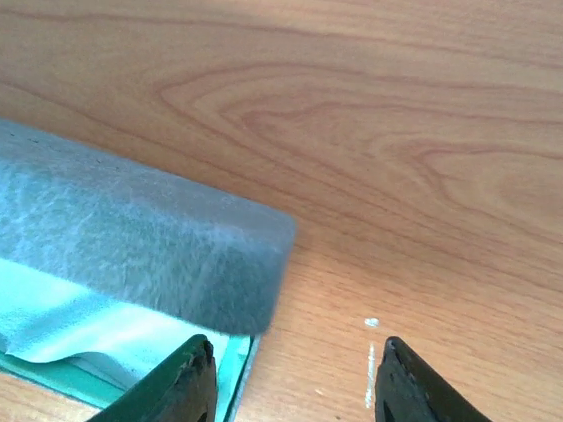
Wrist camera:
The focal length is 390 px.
- true distance pixel (298, 224) to pixel (142, 202): 8 centimetres
- distance from camera to the lid located at (121, 239): 7 centimetres
- pixel (346, 193) distance from viewpoint: 14 centimetres
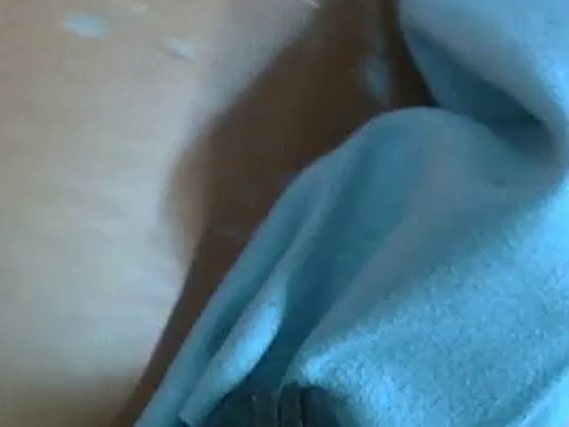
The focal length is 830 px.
- true distance the cloth located at (523, 182) to pixel (89, 303): 6 centimetres
- distance from camera to pixel (504, 225): 10 centimetres
- pixel (89, 303) distance from viewpoint: 9 centimetres
